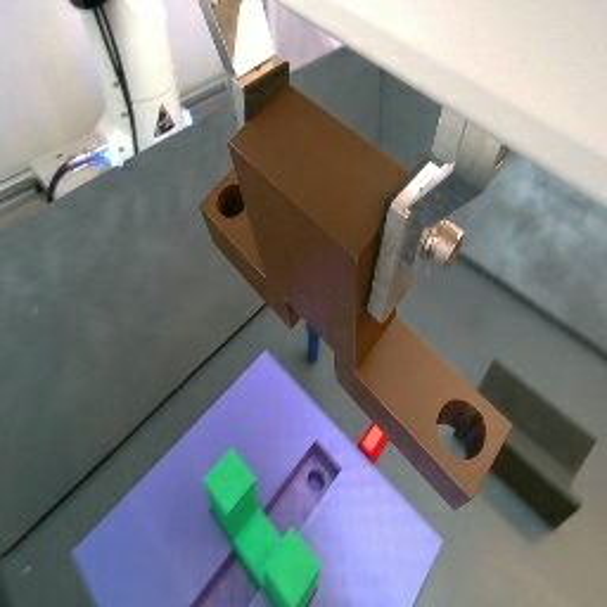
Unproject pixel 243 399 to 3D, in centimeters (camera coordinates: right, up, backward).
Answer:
(-5.7, -7.5, -39.9)

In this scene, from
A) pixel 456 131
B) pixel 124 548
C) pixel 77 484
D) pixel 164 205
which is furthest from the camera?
pixel 164 205

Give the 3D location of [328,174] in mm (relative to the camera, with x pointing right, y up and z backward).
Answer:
(12, 37, -140)

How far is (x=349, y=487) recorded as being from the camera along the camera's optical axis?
0.353 metres

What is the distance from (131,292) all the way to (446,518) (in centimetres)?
39.9

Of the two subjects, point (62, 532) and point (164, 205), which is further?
point (164, 205)

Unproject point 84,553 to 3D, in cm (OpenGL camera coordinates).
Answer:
(-18.2, -15.9, -31.5)

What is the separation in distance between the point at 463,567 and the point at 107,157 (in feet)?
2.141

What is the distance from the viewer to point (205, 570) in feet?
1.026

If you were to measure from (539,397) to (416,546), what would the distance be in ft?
0.731

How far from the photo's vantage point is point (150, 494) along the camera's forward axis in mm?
343

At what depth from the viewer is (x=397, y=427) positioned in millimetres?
188

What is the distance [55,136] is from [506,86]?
0.910m

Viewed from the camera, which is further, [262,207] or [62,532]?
[62,532]

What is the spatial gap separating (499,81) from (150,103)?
0.592 metres

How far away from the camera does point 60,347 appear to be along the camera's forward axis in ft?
1.278

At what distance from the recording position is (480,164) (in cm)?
9.4

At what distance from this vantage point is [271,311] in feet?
1.763

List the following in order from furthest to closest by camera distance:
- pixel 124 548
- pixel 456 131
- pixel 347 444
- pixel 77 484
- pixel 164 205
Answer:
1. pixel 164 205
2. pixel 77 484
3. pixel 347 444
4. pixel 124 548
5. pixel 456 131

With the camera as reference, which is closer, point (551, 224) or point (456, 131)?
point (456, 131)

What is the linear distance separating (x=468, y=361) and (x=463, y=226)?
192mm

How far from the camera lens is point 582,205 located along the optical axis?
1.744ft

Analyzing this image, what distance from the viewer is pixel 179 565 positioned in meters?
0.314
